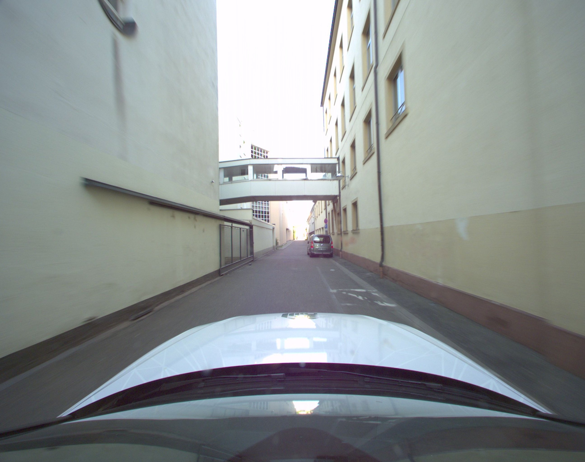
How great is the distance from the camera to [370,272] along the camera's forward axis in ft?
29.7

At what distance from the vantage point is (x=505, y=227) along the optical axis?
3.07m

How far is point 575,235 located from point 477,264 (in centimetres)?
146

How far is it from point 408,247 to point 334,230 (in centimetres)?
1323

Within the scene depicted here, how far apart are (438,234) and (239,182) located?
13545 millimetres

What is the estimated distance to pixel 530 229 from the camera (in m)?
2.72

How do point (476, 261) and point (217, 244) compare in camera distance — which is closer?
point (476, 261)

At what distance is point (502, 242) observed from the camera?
3.13 metres

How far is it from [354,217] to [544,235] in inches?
382

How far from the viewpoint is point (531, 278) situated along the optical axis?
275 cm

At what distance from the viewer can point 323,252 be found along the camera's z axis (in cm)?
1653

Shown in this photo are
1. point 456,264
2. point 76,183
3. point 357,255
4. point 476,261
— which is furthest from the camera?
point 357,255

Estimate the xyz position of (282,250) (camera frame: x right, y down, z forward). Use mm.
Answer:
(-1762, 2527, 26895)

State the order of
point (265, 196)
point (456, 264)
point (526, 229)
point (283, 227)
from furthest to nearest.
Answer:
1. point (283, 227)
2. point (265, 196)
3. point (456, 264)
4. point (526, 229)

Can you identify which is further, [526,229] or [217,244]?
[217,244]

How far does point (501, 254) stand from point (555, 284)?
31.2 inches

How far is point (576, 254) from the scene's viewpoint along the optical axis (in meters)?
2.21

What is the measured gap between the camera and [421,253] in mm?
5280

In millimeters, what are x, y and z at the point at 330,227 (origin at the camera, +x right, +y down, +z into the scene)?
(3331, -246, 21345)

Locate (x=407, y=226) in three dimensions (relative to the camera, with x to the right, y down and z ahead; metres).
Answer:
(3.00, -0.09, 5.89)

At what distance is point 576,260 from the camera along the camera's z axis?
2.19m

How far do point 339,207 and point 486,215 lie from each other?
12332 mm

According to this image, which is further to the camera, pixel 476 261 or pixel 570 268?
pixel 476 261
